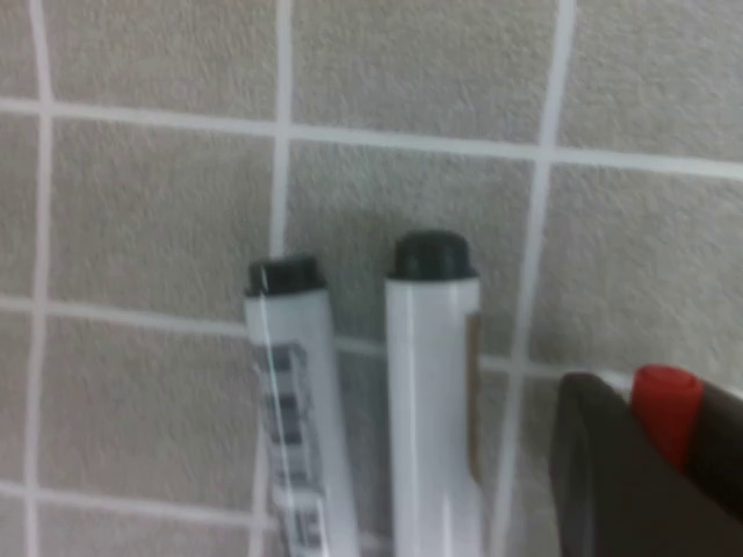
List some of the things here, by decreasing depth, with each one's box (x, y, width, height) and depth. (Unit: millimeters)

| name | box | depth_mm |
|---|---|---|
| white marker | [246, 256, 114, 301] | 127 |
| white marker | [385, 231, 97, 326] | 122 |

